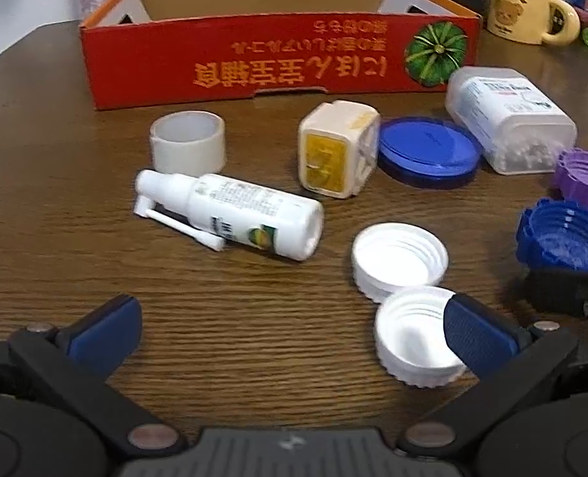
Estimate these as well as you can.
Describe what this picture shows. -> A gripper with two blue-padded fingers is over a dark wooden table holding a white bottle, several plastic caps, a roll of tape, a small yellow and white block, a clear container and a red box with Japanese or Chinese writing.
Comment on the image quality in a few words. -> Fairly well lit, slightly soft detail
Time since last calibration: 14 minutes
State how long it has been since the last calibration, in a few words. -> 14 minutes
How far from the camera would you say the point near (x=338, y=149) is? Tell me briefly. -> It's about 0.240m away.
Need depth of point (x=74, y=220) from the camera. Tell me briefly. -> Its depth is about 0.243m.
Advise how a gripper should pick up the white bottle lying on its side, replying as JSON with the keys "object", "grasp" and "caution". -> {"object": "white bottle", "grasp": "close the fingers across the sides of its body", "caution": "grip gently and avoid pulling on the thin arm near its top"}
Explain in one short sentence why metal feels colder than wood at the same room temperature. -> Metal conducts heat away from your skin faster than wood does.
